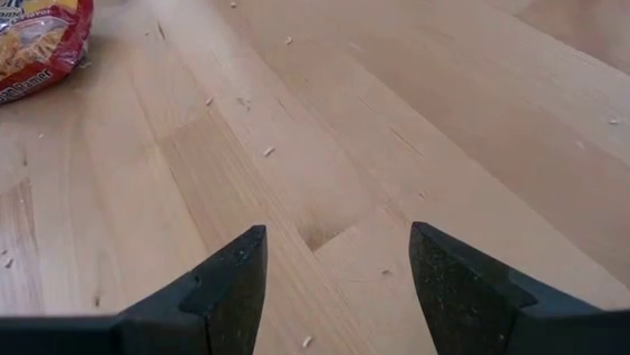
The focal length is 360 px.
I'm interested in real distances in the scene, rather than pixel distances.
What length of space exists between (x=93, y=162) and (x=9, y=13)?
181mm

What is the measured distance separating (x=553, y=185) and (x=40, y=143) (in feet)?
1.114

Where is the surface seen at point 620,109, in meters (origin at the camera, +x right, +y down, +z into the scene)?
(0.153, -0.034, 0.184)

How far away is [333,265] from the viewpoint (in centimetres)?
17.3

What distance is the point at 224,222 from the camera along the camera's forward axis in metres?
0.199

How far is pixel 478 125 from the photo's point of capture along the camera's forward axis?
0.645 feet

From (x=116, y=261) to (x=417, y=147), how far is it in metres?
0.179

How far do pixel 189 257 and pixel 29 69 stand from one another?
0.721 feet

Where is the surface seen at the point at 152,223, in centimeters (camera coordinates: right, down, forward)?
(-9.6, 2.7, 20.9)

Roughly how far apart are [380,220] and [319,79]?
0.109 meters

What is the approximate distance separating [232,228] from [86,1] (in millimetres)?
266

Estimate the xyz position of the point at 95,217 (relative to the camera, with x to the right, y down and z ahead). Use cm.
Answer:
(-13.7, 2.5, 22.1)

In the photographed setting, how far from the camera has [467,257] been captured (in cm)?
8.1

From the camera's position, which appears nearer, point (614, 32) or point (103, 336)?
point (103, 336)

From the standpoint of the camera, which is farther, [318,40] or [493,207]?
[318,40]

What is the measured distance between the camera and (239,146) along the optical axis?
0.225 metres

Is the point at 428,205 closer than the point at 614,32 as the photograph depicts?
Yes

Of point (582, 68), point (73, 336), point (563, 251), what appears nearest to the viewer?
point (73, 336)

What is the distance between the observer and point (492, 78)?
0.693 ft

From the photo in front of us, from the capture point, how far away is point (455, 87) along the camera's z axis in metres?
0.214

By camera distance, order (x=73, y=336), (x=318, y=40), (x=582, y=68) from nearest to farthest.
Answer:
(x=73, y=336)
(x=582, y=68)
(x=318, y=40)

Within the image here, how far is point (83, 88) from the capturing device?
0.296m

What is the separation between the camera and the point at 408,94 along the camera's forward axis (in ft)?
0.716
